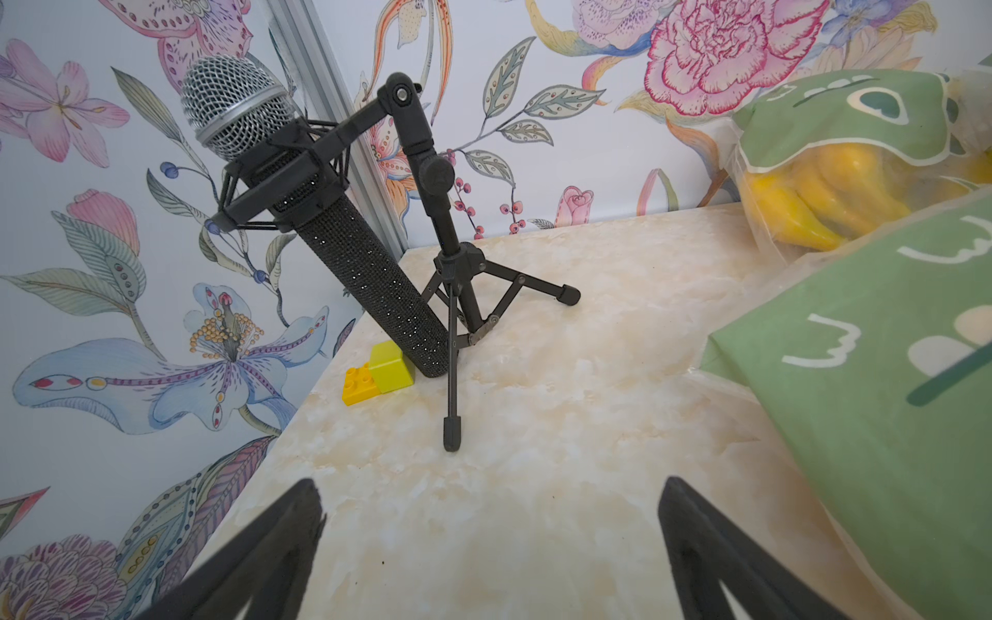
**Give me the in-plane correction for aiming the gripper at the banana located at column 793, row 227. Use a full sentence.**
To point right at the banana located at column 793, row 227, I need to shift 24.2 cm to the right and 1.2 cm up.

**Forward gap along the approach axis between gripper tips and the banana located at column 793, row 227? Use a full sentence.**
Along where the gripper points, the separation between its tips and the banana located at column 793, row 227 is 21.0 cm.

